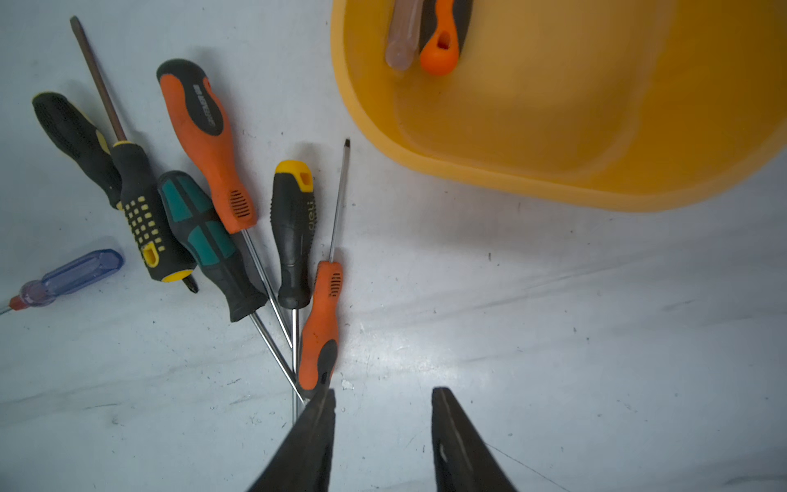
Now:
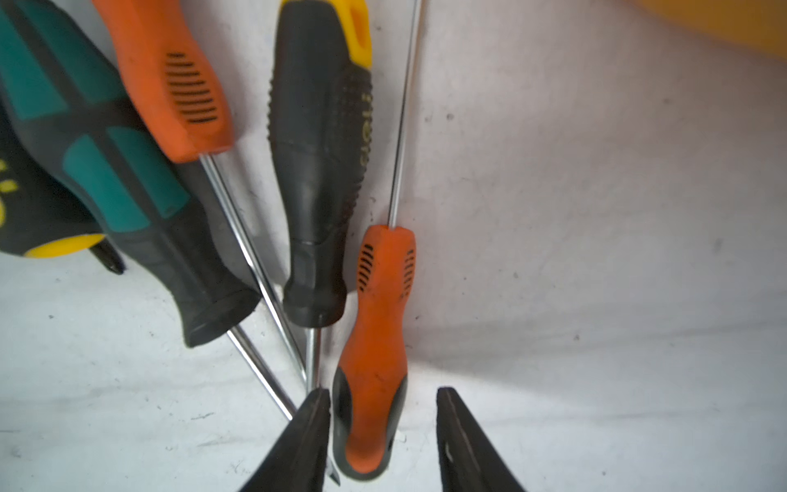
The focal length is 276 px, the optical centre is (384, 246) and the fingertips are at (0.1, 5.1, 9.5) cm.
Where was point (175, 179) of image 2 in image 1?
[230, 241]
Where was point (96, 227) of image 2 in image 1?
[193, 265]
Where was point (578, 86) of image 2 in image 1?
[407, 188]
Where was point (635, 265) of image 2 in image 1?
[453, 269]
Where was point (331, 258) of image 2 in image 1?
[301, 272]
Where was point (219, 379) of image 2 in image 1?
[245, 355]
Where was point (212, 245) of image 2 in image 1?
[245, 272]
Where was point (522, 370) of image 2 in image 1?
[410, 333]
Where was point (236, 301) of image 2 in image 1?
[255, 297]
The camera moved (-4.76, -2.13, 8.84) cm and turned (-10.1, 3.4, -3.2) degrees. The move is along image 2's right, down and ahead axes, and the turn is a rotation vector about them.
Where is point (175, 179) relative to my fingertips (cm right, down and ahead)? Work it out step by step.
In image 1: (230, 241)
Lens distortion: small
With the camera's turn undone = (230, 241) rotated by (10.1, -3.4, 3.2) degrees = (206, 181)
Shift in x = 206 - 175 = 31 px
Pixels from centre = 206 - 384 = -178 px
Depth = (focal length × move right - pixels from centre × move ahead) / shift = (276 × (-4.76) - (-178) × 8.84) / 31 = (-1313.76 - (-1573.52)) / 31 = 259.76 / 31 = 8.4 cm
Right of the camera = (x - centre x) × depth / focal length = (175 - 384) × 8.4 / 276 = -6.4 cm
Down from the camera = (y - centre y) × depth / focal length = (179 - 246) × 8.4 / 276 = -2.0 cm
Offset = (right, down, depth) - fingertips = (-6.4, -2.0, 8.4) - (0.1, 5.1, 9.5) = (-6.5, -7.1, -1.1) cm
Between the fingers? no
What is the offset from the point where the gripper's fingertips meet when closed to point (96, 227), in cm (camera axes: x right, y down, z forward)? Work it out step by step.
In image 1: (193, 265)
Lens distortion: small
With the camera's turn undone = (193, 265) rotated by (10.1, -3.4, 3.2) degrees = (167, 204)
Shift in x = 167 - 96 = 71 px
Pixels from centre = 167 - 384 = -217 px
Depth = (focal length × move right - pixels from centre × move ahead) / shift = (276 × (-4.76) - (-217) × 8.84) / 71 = (-1313.76 - (-1918.28)) / 71 = 604.52 / 71 = 8.5 cm
Right of the camera = (x - centre x) × depth / focal length = (96 - 384) × 8.5 / 276 = -8.9 cm
Down from the camera = (y - centre y) × depth / focal length = (227 - 246) × 8.5 / 276 = -0.6 cm
Offset = (right, down, depth) - fingertips = (-8.9, -0.6, 8.5) - (0.1, 5.1, 9.5) = (-9.0, -5.7, -1.0) cm
Between the fingers? no
